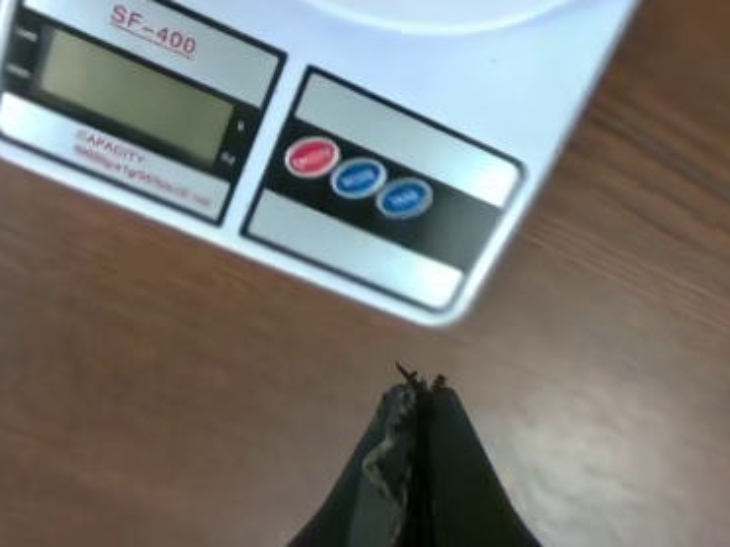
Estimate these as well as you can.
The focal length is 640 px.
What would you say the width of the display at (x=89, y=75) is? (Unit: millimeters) 17 mm.
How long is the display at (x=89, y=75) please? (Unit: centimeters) 5.0 cm.
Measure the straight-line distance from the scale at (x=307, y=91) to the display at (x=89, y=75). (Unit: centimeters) 5.9 cm.
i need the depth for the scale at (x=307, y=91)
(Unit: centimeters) 17.5 cm.
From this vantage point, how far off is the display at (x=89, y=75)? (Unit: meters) 0.172 m.
